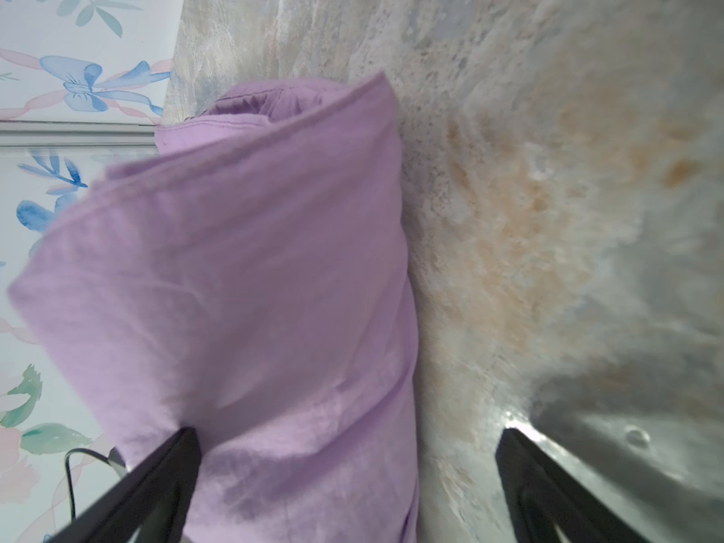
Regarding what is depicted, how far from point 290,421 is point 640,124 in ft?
0.40

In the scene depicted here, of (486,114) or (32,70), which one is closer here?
(486,114)

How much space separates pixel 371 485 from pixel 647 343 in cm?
10.3

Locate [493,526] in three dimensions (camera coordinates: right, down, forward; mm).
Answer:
(51, 93, 120)

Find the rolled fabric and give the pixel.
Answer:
[240, 282]

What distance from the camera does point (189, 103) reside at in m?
0.34

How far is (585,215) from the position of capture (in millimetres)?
77

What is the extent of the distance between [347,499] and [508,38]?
0.498ft

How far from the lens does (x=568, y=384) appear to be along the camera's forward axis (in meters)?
0.09

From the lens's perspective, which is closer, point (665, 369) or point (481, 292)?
point (665, 369)

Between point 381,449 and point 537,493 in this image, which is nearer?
point 537,493

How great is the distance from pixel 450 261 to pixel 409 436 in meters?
0.07

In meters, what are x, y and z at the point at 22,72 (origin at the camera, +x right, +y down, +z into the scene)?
(-0.423, -0.232, 0.365)

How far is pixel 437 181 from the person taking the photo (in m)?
0.11

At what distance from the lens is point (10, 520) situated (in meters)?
0.44

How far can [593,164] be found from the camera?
0.07 m

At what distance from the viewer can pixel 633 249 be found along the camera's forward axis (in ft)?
0.23

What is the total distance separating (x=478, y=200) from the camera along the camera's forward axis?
9.8 cm
